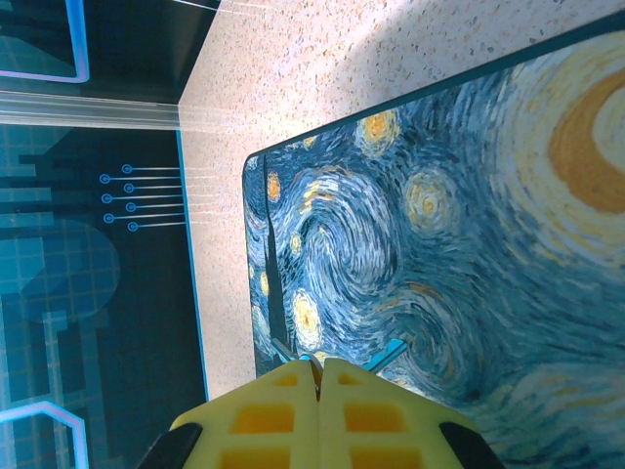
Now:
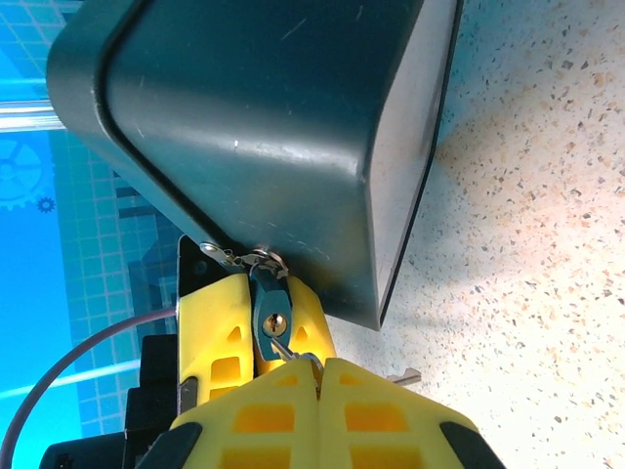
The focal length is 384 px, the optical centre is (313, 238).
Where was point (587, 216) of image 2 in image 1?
out of view
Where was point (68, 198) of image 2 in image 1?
out of view
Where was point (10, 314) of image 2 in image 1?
out of view
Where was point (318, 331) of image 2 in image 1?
moved
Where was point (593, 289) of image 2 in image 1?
out of view
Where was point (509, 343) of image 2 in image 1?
out of view
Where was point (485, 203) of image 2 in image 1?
hidden
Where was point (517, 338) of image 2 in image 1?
out of view
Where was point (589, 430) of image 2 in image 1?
out of view
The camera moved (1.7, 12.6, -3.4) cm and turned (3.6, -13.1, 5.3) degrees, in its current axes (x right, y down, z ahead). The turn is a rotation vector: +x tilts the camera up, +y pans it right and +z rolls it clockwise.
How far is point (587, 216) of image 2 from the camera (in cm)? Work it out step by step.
In image 1: out of view, so can't triangulate
Depth by eye ≈ 15.4 cm
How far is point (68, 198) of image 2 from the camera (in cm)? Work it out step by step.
In image 1: out of view, so can't triangulate
Depth by eye ≈ 73.1 cm
